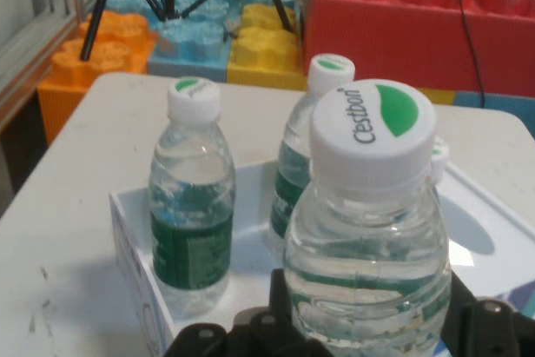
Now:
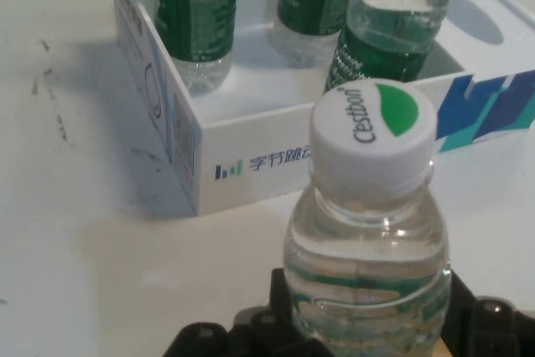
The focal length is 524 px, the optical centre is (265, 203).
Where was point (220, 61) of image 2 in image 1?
[217, 283]
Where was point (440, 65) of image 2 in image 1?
hidden
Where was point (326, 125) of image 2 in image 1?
moved
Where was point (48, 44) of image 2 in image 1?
[46, 271]
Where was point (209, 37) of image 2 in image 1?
[207, 268]
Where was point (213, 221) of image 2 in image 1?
out of view
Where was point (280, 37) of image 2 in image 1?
[275, 241]
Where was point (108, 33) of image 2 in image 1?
[108, 250]
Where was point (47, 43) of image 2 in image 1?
[46, 270]
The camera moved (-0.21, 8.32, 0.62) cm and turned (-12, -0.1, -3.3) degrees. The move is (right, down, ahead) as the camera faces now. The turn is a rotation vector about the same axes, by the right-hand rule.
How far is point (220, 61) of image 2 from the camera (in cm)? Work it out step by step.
In image 1: (217, 283)
Lens distortion: small
Without the rotation = (217, 283) rotated by (12, 0.1, 3.3) degrees = (217, 170)
Parallax in y = 170 - 61 = 109 px
Pixels from centre = 170 - 203 = -33 px
Depth = (focal length * move down - pixels from centre * move ahead) / parallax = (524 * 8.32 - (-33) * 0.62) / 109 = (4359.68 - (-20.46)) / 109 = 4380.14 / 109 = 40.2 cm
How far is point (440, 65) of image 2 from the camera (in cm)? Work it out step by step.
In image 1: hidden, so can't triangulate
Depth ~ 37.7 cm
